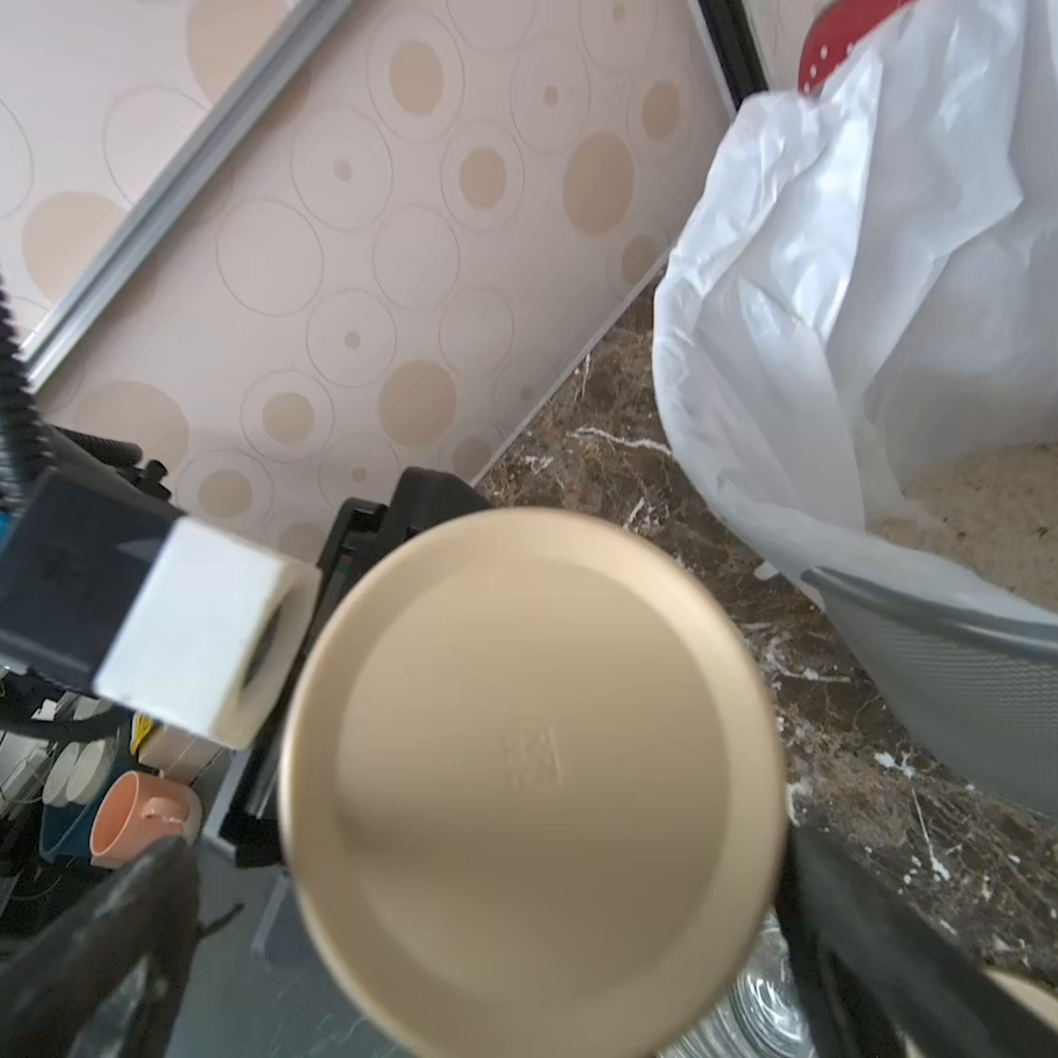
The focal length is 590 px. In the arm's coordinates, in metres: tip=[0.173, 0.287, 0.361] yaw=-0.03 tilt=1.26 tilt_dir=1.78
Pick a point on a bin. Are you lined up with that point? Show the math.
Bin: pixel (1017, 641)
Where the gripper would land if it went straight down: (490, 863)
Gap right in the image ≈ 0.087 m
Gap up in the image ≈ 0.041 m
Image right, in the arm's axes = (cos(yaw), sin(yaw)) = (cos(-0.03), sin(-0.03)) = (1.000, -0.030)
Image up, in the arm's axes = (-sin(yaw), cos(yaw)) = (0.030, 1.000)
Move = gap right * image right + gap up * image up = 0.087 * (1.000, -0.030) + 0.041 * (0.030, 1.000) = (0.088, 0.038) m
Target = tip + move = (0.173, 0.287) + (0.088, 0.038) = (0.261, 0.325) m
Distance to move = sqrt(0.088^2 + 0.038^2) = 0.096 m
Lined up (within 0.02 m)? 0.096 >= 0.02, so no
